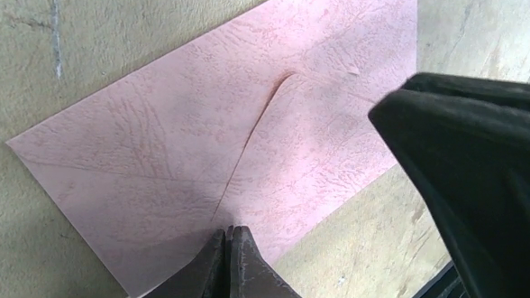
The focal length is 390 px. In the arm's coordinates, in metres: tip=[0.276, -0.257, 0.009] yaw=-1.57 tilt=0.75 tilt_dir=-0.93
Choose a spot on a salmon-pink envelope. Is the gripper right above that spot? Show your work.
Salmon-pink envelope: at (226, 138)
Where the gripper would land: (226, 227)
Offset right in the picture ≈ 0.000 m
Offset up in the picture ≈ 0.037 m
Picture right, in the arm's axes = (cos(yaw), sin(yaw)) = (cos(-1.57), sin(-1.57)) = (0.001, -1.000)
Picture up, in the arm's axes = (-sin(yaw), cos(yaw)) = (1.000, 0.001)
Move = offset right × picture right + offset up × picture up = 0.000 × (0.001, -1.000) + 0.037 × (1.000, 0.001) = (0.037, 0.000) m
Target = tip + move = (0.276, -0.257) + (0.037, 0.000) = (0.313, -0.257) m
Length of the move = √(0.037² + 0.000²) = 0.037 m
Lined up (within 0.02 m)? 0.037 ≥ 0.02, so no
